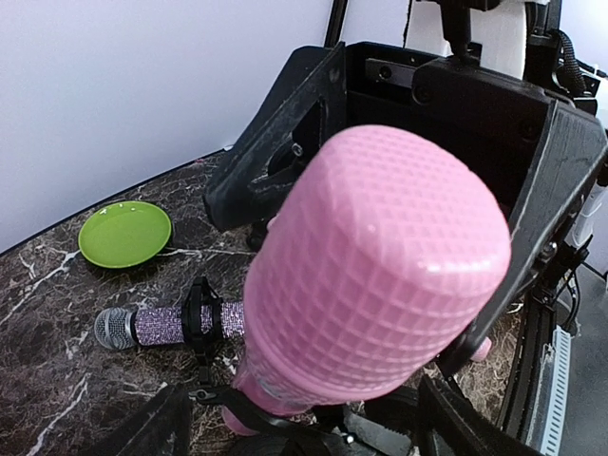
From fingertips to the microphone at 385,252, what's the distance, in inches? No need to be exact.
3
